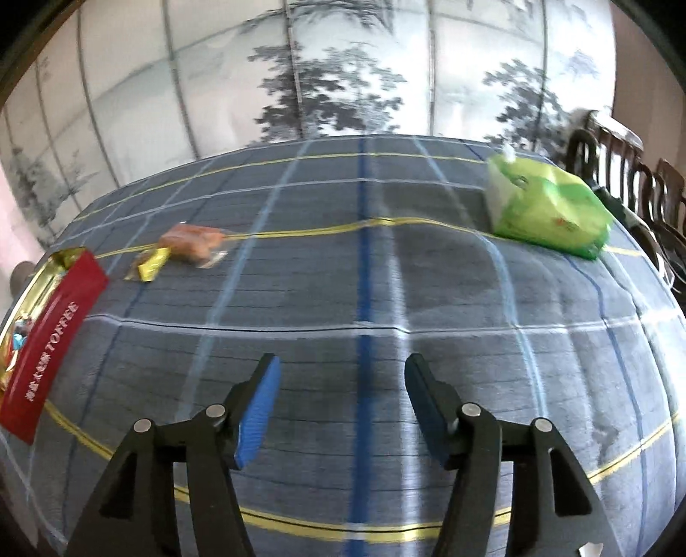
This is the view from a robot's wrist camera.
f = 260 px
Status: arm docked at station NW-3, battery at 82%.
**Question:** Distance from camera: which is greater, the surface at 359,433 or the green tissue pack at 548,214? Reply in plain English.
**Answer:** The green tissue pack at 548,214.

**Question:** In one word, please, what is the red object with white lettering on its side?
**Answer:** Box

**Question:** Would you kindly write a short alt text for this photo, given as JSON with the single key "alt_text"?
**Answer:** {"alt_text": "A gripper's two dark fingers above a plaid-covered surface with a red box, small packets and a green package, in front of a backdrop painted with trees."}

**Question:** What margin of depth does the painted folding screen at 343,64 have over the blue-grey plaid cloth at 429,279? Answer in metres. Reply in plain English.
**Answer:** About 0.477 m.

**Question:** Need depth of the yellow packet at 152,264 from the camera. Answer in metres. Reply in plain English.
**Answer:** Close to 0.198 m.

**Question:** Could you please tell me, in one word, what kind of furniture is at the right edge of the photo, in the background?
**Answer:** Chairs

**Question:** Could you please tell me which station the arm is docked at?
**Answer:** The arm is docked at station NW-3.

